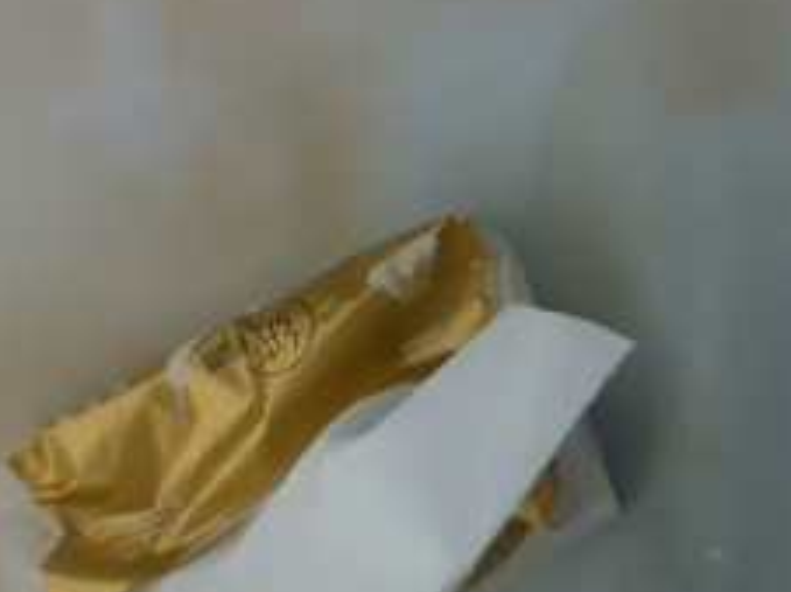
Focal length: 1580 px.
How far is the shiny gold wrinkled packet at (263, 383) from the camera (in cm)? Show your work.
True size ≈ 13.2 cm
Opposite edges: (60, 535), (473, 228)
Size in the image = sqrt((473 - 60)^2 + (535 - 228)^2) = 515 px
Depth = focal length * true size / size in the image = 1580 * 13.2 / 515 = 40.5 cm
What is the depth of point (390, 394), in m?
0.374
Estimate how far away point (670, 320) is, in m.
0.429
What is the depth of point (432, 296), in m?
0.400
